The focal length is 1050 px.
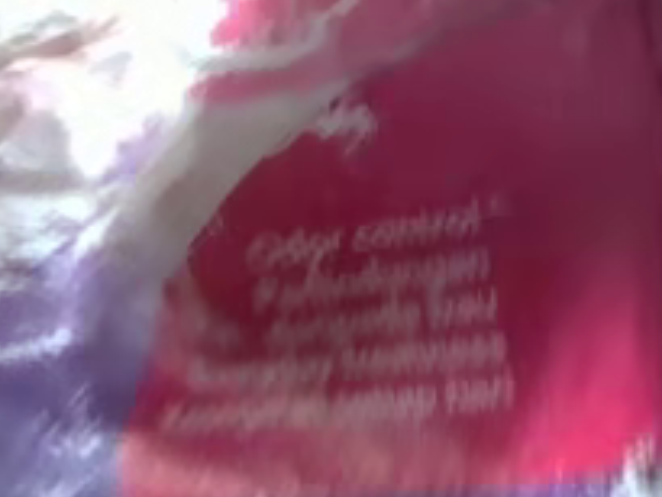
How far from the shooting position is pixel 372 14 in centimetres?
9.5

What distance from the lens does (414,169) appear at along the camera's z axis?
0.319 ft

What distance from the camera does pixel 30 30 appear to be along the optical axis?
0.105 meters

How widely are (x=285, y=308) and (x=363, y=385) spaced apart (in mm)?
11

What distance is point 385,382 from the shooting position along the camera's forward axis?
0.342 ft

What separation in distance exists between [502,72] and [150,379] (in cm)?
4.9

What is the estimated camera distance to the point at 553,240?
0.097 meters

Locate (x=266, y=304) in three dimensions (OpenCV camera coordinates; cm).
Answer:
(-0.6, 0.5, 10.5)

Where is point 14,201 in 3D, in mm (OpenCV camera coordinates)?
(-33, -5, 111)

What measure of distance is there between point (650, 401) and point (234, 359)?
0.041 meters

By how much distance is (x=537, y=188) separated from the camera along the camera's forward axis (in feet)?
0.316

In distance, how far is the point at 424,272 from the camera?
10.0 centimetres

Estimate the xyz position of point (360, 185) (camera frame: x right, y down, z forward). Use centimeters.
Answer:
(0.3, -0.6, 9.9)

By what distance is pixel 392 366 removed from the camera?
4.07 inches

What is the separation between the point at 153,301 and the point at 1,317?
1.9cm

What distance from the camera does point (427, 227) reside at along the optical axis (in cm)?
9.8

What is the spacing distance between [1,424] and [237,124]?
0.047 meters
